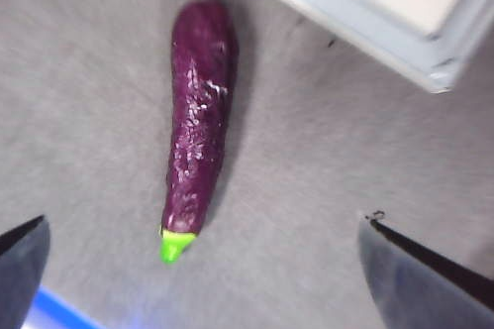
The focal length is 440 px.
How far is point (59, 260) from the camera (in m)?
0.321
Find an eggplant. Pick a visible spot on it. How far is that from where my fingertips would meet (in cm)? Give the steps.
Where the fingertips would meet: pixel (212, 248), depth: about 12.3 cm
Eggplant: pixel (204, 55), depth: about 25.9 cm
Forward = object depth - fingertip depth = 25.9 - 12.3 = 13.6 cm
Right of the fingertips: about -0.4 cm
Down from the fingertips: about -7.9 cm
Distance = sqrt(forward^2 + right^2 + down^2) = sqrt(13.6^2 + (-0.4)^2 + (-7.9)^2) = 15.7 cm
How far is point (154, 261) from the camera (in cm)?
31.4
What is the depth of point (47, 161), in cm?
31.3
